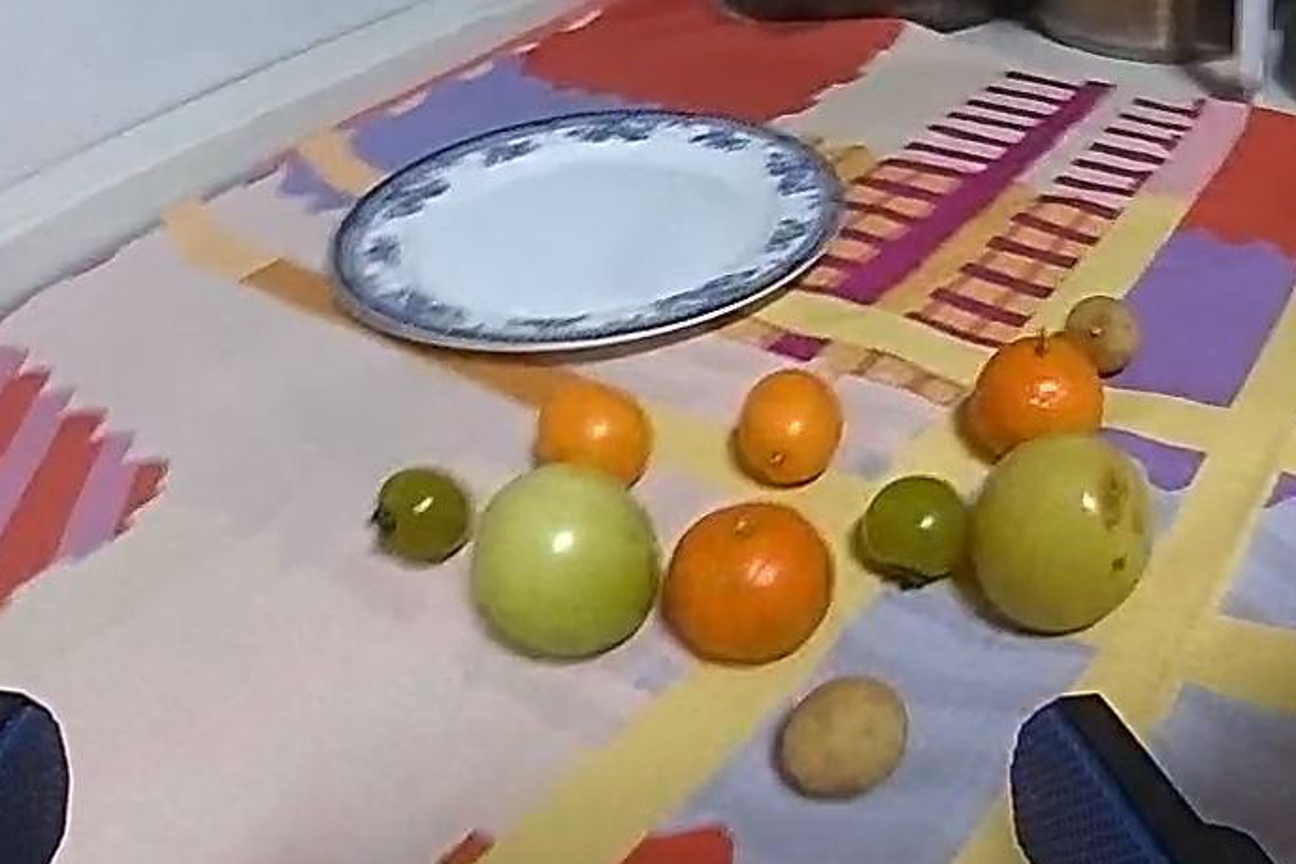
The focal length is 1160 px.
Q1. From the camera, which is not to the left of the other, the small round fruit @ column 745, row 571 or the large green fruit @ column 1059, row 520?
A1. the large green fruit

Q2. If you traced a finger across the picture starting from its right side, would it hit the small round fruit @ column 745, row 571 after the large green fruit @ column 1059, row 520?
A2. yes

